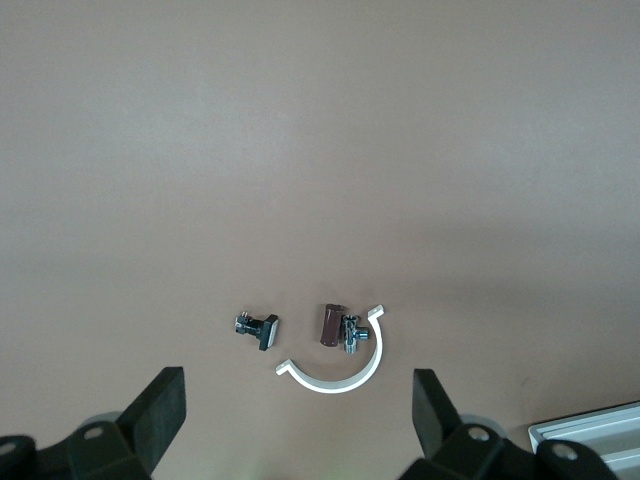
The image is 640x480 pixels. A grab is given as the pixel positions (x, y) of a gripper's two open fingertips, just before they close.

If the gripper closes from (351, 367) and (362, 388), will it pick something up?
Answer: Yes

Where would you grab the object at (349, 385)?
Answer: [[351, 367], [362, 387]]

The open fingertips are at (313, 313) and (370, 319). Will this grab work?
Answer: No

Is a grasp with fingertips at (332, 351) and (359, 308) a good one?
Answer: Yes

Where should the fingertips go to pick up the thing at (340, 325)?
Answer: [[337, 351], [351, 303]]

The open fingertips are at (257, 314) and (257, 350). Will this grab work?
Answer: Yes

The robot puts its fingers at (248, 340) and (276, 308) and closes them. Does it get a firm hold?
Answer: Yes

